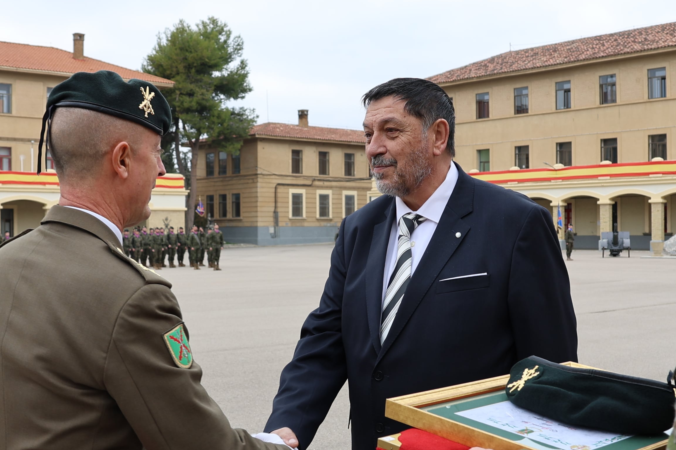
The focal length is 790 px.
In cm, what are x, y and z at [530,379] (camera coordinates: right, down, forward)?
(40, 32, 164)

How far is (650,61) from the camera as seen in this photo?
4333cm

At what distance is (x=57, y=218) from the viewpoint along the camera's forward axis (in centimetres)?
194

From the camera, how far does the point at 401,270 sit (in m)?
2.73

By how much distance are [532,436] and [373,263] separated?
4.52ft

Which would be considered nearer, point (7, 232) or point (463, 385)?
point (463, 385)

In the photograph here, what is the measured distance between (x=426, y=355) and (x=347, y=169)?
58.2 meters

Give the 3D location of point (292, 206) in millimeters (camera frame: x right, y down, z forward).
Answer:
(-3339, -1333, 57192)

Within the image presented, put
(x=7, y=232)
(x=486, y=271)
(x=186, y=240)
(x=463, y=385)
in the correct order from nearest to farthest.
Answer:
(x=463, y=385) < (x=486, y=271) < (x=186, y=240) < (x=7, y=232)

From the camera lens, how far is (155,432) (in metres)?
1.75

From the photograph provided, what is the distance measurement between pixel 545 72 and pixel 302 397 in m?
47.2

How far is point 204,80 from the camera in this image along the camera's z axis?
52.1m

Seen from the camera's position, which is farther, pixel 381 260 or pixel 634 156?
pixel 634 156

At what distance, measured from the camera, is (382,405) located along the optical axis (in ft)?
8.41

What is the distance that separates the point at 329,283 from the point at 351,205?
57.7 metres

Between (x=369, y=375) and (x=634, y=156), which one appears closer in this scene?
(x=369, y=375)

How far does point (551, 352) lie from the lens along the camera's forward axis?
2.54 meters

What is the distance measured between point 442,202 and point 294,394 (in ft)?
2.83

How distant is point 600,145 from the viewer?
45.6m

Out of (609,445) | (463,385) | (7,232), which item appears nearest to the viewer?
(609,445)

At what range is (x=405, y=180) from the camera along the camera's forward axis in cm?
284

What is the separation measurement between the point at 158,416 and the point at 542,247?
56.4 inches

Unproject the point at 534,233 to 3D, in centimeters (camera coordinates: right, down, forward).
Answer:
(65, 3, 264)
